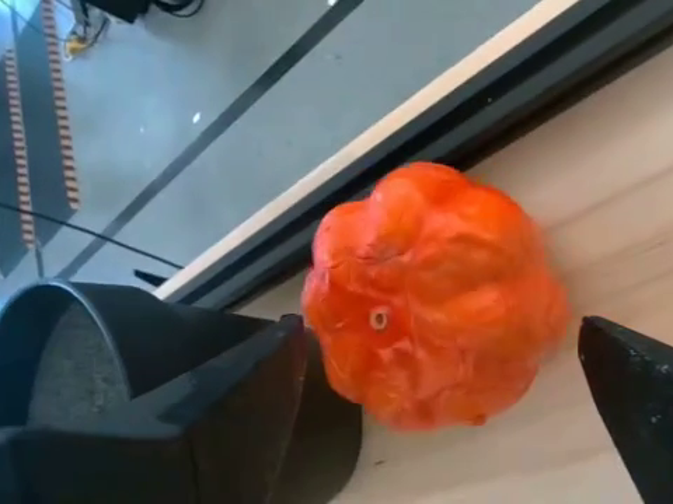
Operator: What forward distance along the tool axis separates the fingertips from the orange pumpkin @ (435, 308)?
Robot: 0.6 centimeters
